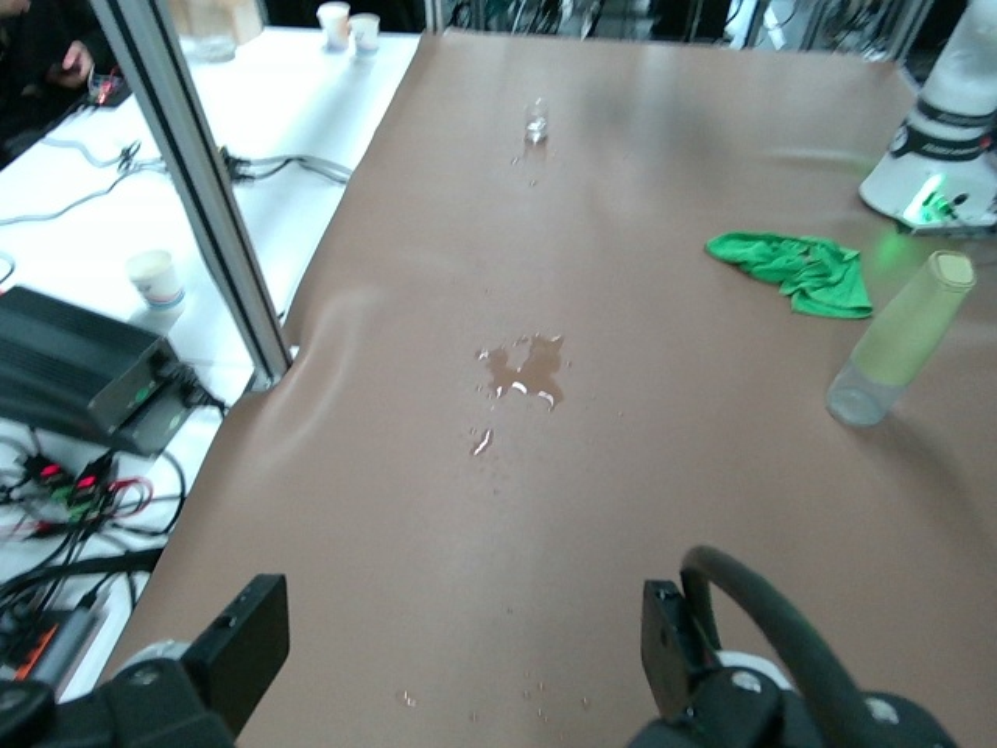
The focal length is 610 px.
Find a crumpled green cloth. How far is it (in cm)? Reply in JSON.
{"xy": [793, 265], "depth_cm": 93.4}
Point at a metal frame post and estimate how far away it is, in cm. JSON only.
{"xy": [197, 187], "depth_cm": 57.8}
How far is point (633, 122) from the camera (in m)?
1.29
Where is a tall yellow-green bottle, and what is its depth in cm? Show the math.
Position in the image: (896, 335)
Edge pixels: (845, 422), (957, 253)
Apparent size = sqrt((957 - 845)**2 + (422 - 253)**2) = 203 px
True size ~ 23.7 cm
Distance = focal length * true size / apparent size = 610 * 23.7 / 203 = 71.2 cm
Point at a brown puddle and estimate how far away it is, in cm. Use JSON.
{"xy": [542, 366], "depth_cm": 83.4}
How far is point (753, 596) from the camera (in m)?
0.11
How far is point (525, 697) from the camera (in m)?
0.57
